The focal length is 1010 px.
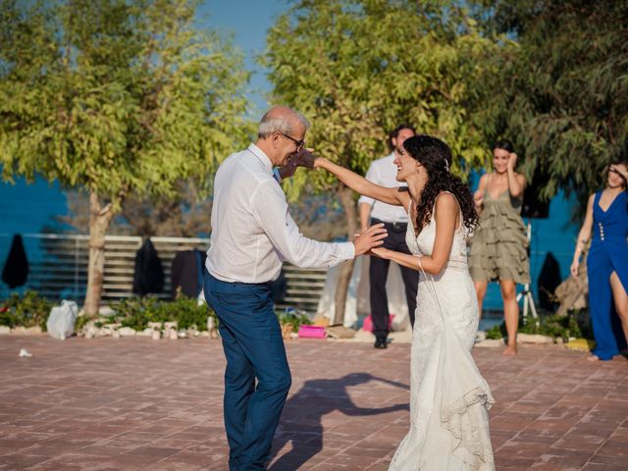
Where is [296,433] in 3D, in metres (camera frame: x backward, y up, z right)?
(-6.60, -1.30, -0.11)

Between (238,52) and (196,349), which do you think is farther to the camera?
(238,52)

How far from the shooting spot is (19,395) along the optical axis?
780 centimetres

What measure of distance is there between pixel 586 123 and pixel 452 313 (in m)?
7.85

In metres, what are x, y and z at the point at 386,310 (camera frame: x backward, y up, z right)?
(-10.59, -0.79, 0.76)

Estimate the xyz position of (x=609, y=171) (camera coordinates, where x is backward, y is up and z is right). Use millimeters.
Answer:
(-10023, 641, 2950)

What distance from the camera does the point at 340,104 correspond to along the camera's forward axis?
44.5 feet

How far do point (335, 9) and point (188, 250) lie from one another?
4.63 m

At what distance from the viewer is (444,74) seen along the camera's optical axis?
13781 mm

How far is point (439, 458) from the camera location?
5117 millimetres

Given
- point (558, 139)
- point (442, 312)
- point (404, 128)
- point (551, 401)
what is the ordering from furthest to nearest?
1. point (558, 139)
2. point (404, 128)
3. point (551, 401)
4. point (442, 312)

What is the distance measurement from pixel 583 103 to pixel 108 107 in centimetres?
610

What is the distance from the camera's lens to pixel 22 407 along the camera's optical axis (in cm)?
732

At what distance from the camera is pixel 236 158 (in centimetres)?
514

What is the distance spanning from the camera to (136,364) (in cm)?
957

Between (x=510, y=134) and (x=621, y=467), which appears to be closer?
(x=621, y=467)

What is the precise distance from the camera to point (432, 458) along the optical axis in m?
5.12

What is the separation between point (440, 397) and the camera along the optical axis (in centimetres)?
517

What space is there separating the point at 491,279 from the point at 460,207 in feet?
17.9

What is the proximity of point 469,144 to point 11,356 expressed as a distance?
6.80 metres

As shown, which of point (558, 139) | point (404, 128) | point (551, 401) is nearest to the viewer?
point (551, 401)

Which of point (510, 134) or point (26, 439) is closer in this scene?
point (26, 439)

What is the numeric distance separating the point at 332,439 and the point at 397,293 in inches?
281
